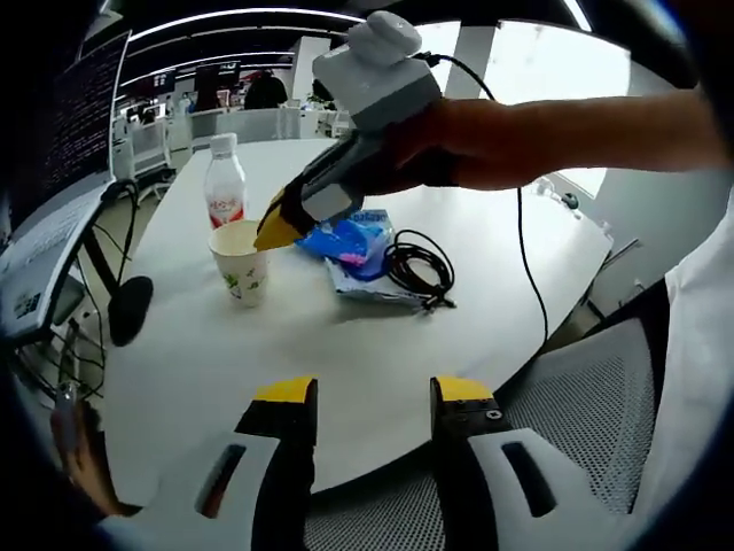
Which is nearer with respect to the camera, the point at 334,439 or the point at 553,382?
the point at 334,439

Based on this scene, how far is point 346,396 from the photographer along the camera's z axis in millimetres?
198

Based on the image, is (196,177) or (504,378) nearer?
(504,378)

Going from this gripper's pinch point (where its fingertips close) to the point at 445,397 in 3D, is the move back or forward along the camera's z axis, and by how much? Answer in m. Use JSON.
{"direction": "back", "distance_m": 0.036}

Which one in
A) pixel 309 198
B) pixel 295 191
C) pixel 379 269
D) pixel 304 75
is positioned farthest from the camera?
pixel 304 75

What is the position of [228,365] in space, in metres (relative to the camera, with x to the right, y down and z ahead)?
(-0.141, 0.089, 0.191)

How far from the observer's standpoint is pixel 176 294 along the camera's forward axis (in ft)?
0.763

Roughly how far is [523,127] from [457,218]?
0.449 m

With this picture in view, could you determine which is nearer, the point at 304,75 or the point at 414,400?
the point at 414,400

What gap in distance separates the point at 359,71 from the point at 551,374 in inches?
13.06

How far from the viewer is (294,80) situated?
408.7 centimetres

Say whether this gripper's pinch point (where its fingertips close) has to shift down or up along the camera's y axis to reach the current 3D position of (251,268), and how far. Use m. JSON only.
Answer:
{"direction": "up", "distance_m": 0.056}

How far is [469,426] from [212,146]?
30.8 centimetres

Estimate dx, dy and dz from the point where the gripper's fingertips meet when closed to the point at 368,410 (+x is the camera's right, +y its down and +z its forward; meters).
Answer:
(-0.003, 0.071, 0.067)

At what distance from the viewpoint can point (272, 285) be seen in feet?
0.928

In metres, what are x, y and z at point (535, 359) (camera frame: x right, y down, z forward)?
(0.215, 0.116, 0.258)

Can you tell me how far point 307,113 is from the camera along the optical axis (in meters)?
2.619

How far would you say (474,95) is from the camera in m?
2.267

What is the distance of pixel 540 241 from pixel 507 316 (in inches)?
16.38

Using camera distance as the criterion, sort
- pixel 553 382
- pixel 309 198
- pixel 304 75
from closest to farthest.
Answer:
pixel 309 198
pixel 553 382
pixel 304 75

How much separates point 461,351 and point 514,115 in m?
0.241

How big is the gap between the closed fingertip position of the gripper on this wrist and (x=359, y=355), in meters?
0.115

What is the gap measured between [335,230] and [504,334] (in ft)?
0.918

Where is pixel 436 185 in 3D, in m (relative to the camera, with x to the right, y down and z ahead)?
(0.049, -0.070, 0.180)

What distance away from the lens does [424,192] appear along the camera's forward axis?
635 mm

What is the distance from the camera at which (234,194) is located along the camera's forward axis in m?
0.230

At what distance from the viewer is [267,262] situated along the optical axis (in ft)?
0.768
